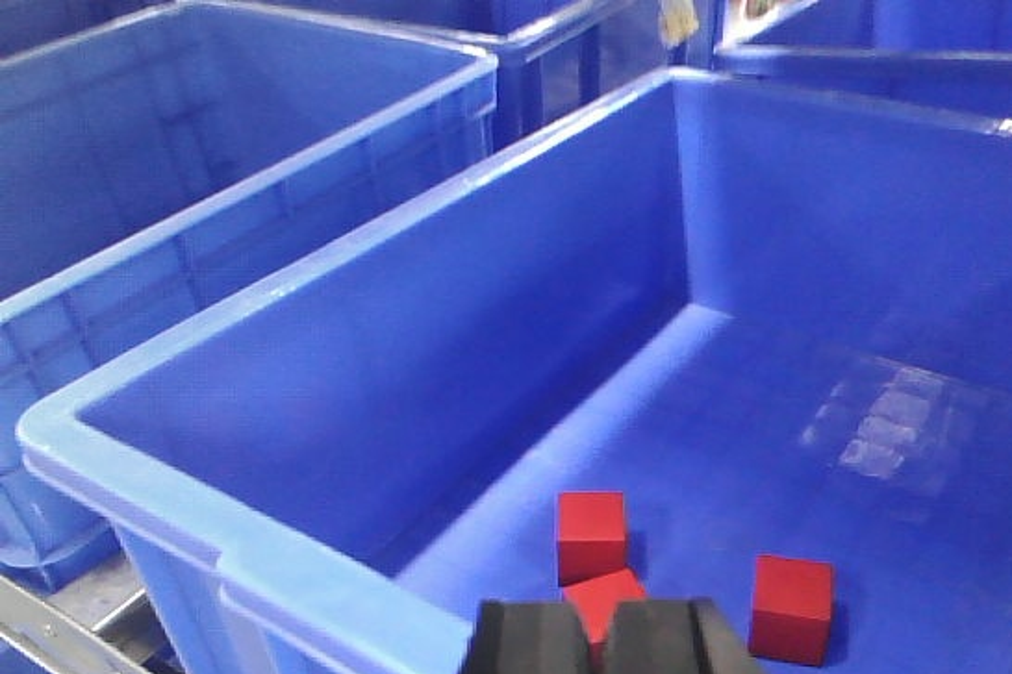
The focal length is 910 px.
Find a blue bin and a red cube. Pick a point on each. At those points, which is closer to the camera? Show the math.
Blue bin: pixel (191, 143), depth ≈ 78.6 cm
Red cube: pixel (792, 587), depth ≈ 42.8 cm
Compare the depths: 42.8 < 78.6
Closer: red cube
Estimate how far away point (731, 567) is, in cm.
48.4
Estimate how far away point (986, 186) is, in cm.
53.6
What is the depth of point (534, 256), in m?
0.53
